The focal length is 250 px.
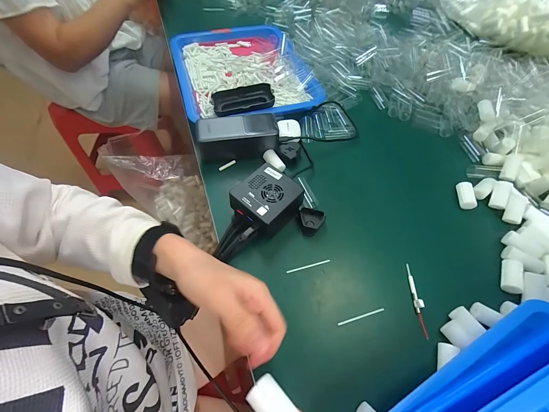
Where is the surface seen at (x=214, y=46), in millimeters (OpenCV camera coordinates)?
(-140, -375, 594)

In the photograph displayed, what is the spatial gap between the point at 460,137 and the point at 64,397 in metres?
0.633

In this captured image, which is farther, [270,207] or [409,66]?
[409,66]

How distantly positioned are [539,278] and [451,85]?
0.370 meters

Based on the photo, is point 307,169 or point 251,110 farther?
point 251,110

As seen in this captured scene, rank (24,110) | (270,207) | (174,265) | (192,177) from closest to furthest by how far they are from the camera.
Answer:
(174,265) → (270,207) → (192,177) → (24,110)

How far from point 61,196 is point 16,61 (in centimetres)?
66.4

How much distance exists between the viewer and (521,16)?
0.618m

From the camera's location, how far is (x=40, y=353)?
16.9 centimetres

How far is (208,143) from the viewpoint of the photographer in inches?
15.35

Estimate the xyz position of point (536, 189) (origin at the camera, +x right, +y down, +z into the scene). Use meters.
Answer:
(0.410, -0.025, 0.395)

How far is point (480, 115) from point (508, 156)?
0.086 m

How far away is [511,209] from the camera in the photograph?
37.2 cm

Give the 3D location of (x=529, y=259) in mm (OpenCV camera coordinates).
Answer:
(332, 69, 328)

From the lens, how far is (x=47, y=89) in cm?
70.4

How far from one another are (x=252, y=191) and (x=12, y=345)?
246 mm

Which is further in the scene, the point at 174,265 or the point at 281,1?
the point at 281,1

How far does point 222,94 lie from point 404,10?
70.7 cm

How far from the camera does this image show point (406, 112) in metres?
0.503

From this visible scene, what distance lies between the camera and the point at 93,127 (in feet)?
2.847

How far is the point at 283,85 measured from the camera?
1.748ft

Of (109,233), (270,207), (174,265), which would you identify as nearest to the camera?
(174,265)

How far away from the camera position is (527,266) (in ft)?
1.049
